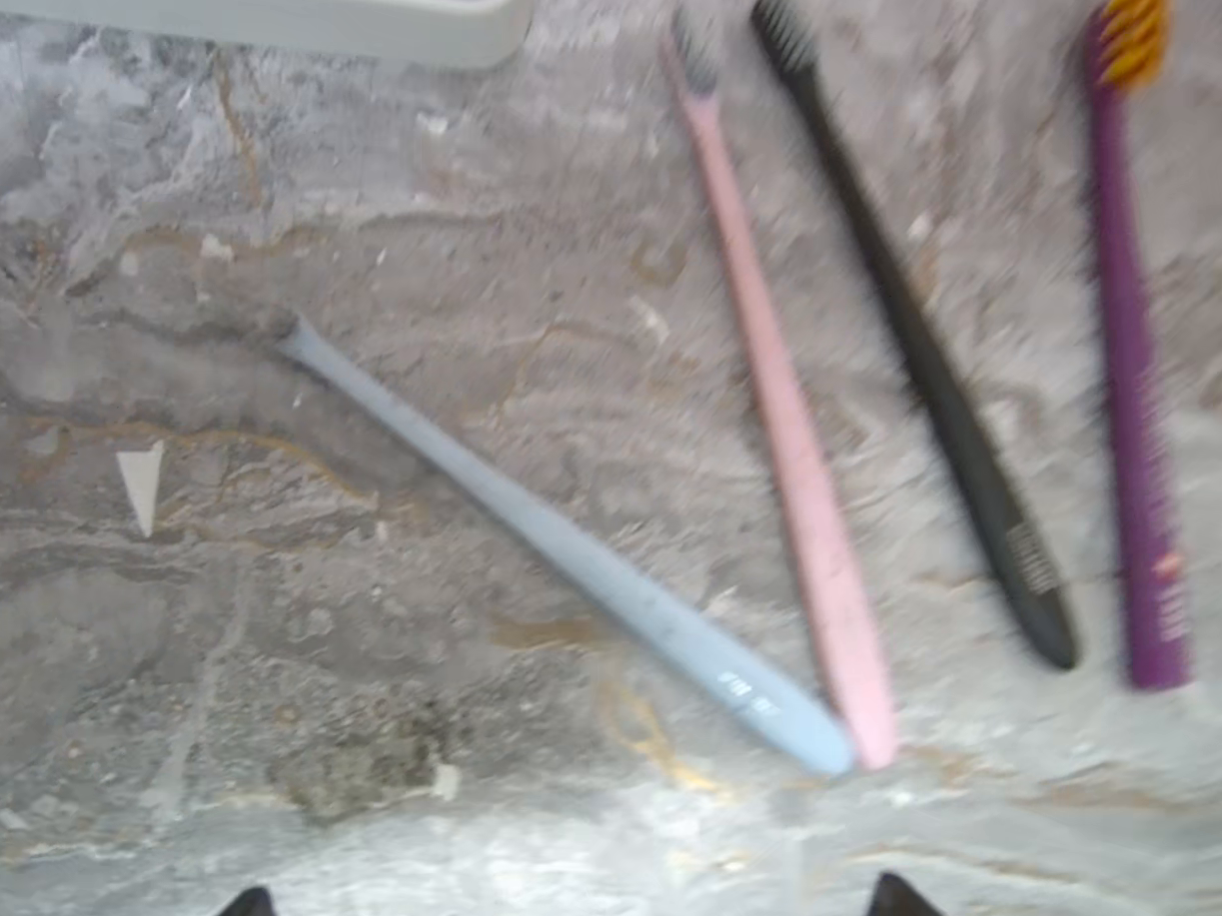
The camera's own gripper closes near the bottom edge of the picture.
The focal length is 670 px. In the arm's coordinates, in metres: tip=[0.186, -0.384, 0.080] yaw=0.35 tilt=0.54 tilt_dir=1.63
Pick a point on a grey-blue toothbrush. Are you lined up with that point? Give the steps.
Grey-blue toothbrush: pixel (732, 673)
Going straight down, the gripper lands at: (526, 768)
Offset right in the image ~ 0.052 m
Offset up in the image ~ 0.019 m
Image right, in the arm's axes = (cos(yaw), sin(yaw)) = (cos(0.35), sin(0.35)) = (0.939, 0.343)
Image up, in the arm's axes = (-sin(yaw), cos(yaw)) = (-0.343, 0.939)
Move = offset right * image right + offset up * image up = 0.052 * (0.939, 0.343) + 0.019 * (-0.343, 0.939) = (0.042, 0.036) m
Target = tip + move = (0.186, -0.384) + (0.042, 0.036) = (0.228, -0.348) m
Length of the move = sqrt(0.042**2 + 0.036**2) = 0.055 m
Lined up (within 0.02 m)? 0.055 >= 0.02, so no
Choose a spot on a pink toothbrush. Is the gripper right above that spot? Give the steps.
Pink toothbrush: pixel (852, 660)
Going straight down, the gripper lands at: (526, 768)
Offset right in the image ~ 0.081 m
Offset up in the image ~ 0.023 m
Image right, in the arm's axes = (cos(yaw), sin(yaw)) = (cos(0.35), sin(0.35)) = (0.939, 0.343)
Image up, in the arm's axes = (-sin(yaw), cos(yaw)) = (-0.343, 0.939)
Move = offset right * image right + offset up * image up = 0.081 * (0.939, 0.343) + 0.023 * (-0.343, 0.939) = (0.068, 0.049) m
Target = tip + move = (0.186, -0.384) + (0.068, 0.049) = (0.254, -0.335) m
Length of the move = sqrt(0.068**2 + 0.049**2) = 0.084 m
Lined up (within 0.02 m)? 0.084 >= 0.02, so no
